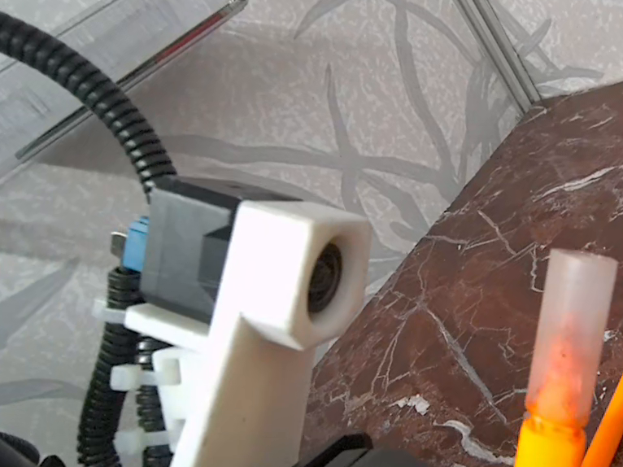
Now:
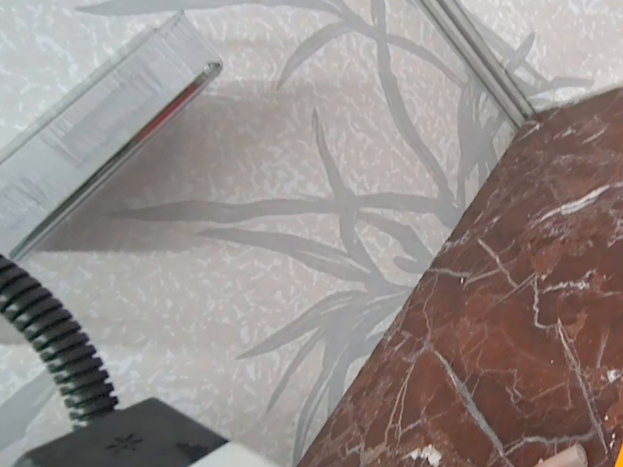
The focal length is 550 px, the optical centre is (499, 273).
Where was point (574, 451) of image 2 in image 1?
hidden
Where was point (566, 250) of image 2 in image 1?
[567, 223]
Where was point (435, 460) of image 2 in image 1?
[422, 408]
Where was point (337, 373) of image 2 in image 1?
hidden
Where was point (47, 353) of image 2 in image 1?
[138, 142]
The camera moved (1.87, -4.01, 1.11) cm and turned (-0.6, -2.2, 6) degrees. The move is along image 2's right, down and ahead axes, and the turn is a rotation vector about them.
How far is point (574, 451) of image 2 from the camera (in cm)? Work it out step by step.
Match in image 1: hidden, so can't triangulate
Depth ~ 37.1 cm
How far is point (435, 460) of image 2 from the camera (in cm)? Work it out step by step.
Match in image 1: (422, 408)
Lens distortion: small, but non-square pixels can throw off triangulation
Depth ~ 48.1 cm
